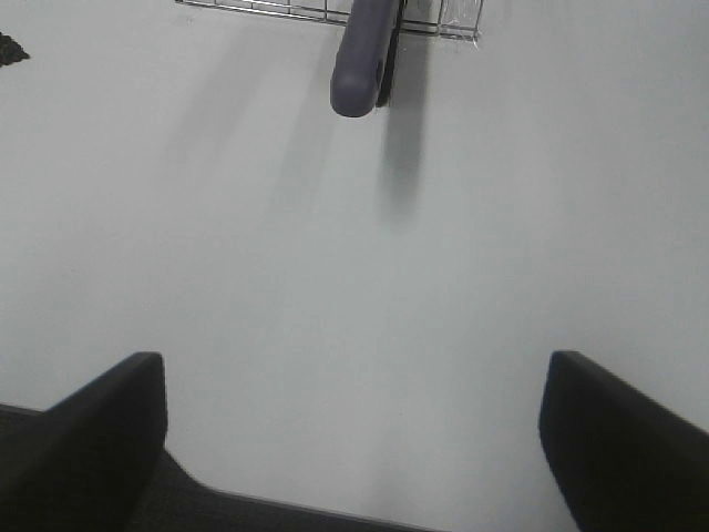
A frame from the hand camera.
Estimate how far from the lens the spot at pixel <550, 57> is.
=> 53.3 cm.
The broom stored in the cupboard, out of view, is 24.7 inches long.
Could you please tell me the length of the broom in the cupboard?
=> The broom in the cupboard is 24.7 inches long.
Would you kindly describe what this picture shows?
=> It shows a mostly bare, pale table with a dark, rounded handle and part of a metal wire rack at the top, a small dark object at the upper left, and two black gripper fingers at the lower corners.
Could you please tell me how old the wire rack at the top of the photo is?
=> I'm sorry, but I can't tell the rack's age from a photo.
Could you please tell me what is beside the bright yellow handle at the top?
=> The handle at the top is actually dark grey rather than bright yellow, and part of a metal wire rack is beside it.
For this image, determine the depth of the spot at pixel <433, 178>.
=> 44.1 cm.
